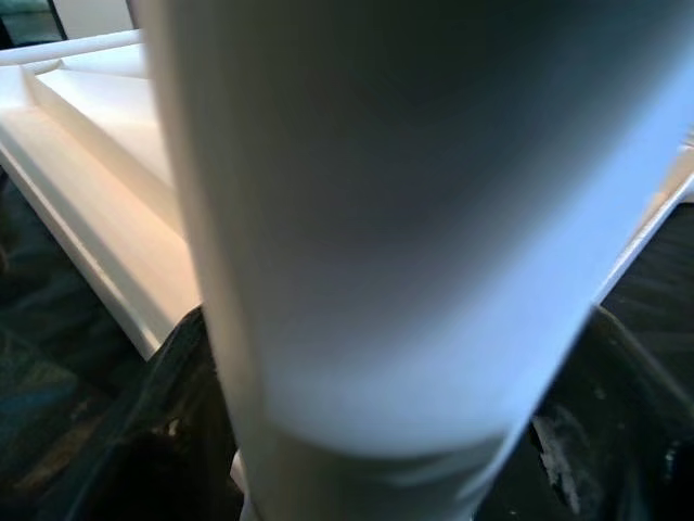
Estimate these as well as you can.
Which object has the greater depth, pixel 45,245 or pixel 188,466?
A. pixel 45,245
B. pixel 188,466
A

Tell me which of pixel 71,341 and pixel 630,352 sits nearer to the lens.
A. pixel 630,352
B. pixel 71,341
A

How far off is pixel 615,448 from whoever took this picture?
A. 62mm
B. 32mm
A

Give the depth of pixel 582,445 relative to the camera.
A. 24mm
B. 110mm
C. 67mm
D. 40mm
C

Let me check the distance from pixel 582,445 to pixel 188,466.
A. 41mm
B. 58mm
B

If I'm looking through this camera, how far away is pixel 193,343?
A. 42mm
B. 67mm
B

